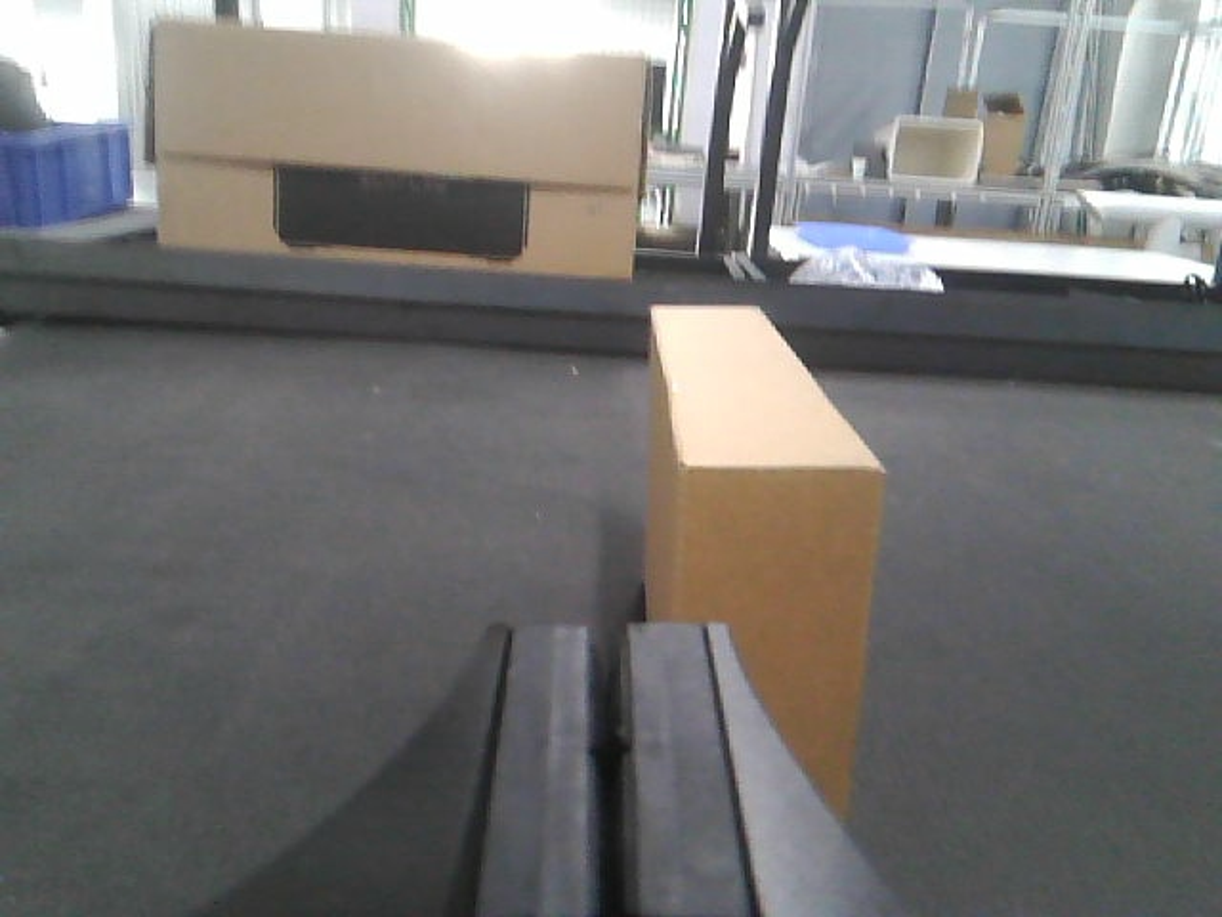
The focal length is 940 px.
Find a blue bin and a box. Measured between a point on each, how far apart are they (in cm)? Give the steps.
Blue bin: at (65, 172), depth ≈ 166.7 cm
Box: at (384, 148), depth ≈ 93.2 cm
Offset across the image ≈ 74.9 cm
Depth offset = 166.7 - 93.2 = 73.5 cm
Distance = sqrt(offset across the image^2 + depth offset^2) = sqrt(74.9^2 + 73.5^2) = 104.9 cm
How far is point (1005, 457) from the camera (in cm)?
73.5
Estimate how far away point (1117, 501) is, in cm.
66.4
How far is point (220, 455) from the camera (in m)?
0.637
